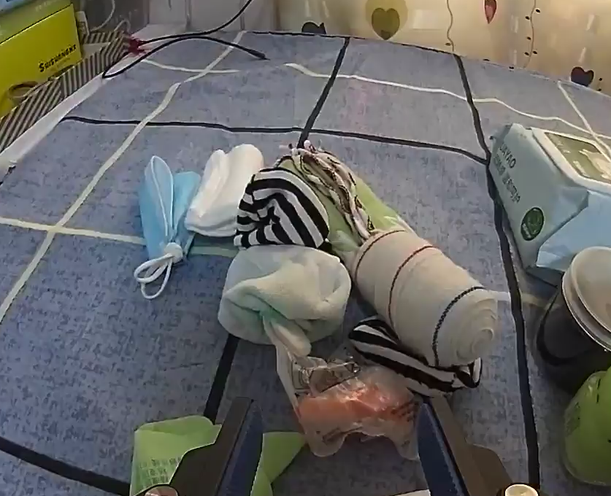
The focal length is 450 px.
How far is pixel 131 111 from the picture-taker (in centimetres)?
43.0

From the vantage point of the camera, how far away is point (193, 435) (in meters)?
0.192

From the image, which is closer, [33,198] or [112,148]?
[33,198]

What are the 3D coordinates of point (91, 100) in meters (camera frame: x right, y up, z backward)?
(-0.244, 0.173, -0.452)

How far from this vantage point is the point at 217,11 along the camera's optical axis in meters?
0.723

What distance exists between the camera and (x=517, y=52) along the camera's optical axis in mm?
659

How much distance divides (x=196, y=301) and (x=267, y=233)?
0.207ft

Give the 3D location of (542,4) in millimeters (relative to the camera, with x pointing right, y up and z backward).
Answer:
(376, 414, -585)

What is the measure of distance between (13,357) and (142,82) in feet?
1.216

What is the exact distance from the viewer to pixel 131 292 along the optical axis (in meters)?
0.260

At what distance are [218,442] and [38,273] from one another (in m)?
0.238

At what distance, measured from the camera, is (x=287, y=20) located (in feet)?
2.042

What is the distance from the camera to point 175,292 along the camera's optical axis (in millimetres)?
260

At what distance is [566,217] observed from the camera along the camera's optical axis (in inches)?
9.75

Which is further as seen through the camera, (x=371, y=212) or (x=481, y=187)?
(x=481, y=187)

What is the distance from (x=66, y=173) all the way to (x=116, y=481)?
0.278 metres

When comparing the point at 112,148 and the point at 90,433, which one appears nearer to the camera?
the point at 90,433

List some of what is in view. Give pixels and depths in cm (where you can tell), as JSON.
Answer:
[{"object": "wipes pack", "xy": [566, 193], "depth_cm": 25.0}, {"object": "rolled beige cloth", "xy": [423, 292], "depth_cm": 19.7}, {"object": "clear crinkled bag", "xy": [347, 405]}, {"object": "blue face mask", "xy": [164, 204], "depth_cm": 27.7}, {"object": "pale green sock", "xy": [285, 292], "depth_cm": 20.5}]
